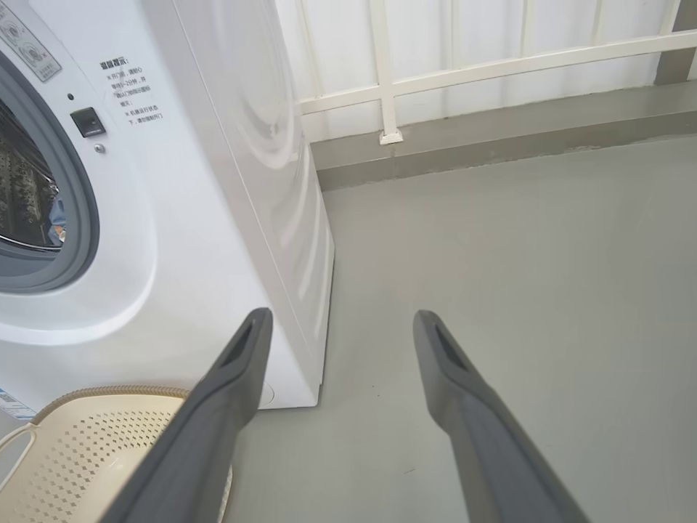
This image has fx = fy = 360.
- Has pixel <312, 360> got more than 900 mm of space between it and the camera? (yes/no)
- No
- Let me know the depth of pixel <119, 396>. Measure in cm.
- 48.3 cm
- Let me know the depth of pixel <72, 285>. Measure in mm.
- 409 mm
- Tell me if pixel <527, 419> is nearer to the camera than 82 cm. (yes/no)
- Yes
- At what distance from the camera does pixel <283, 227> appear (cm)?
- 46.5 cm
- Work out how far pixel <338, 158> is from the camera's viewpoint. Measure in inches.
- 41.9 in
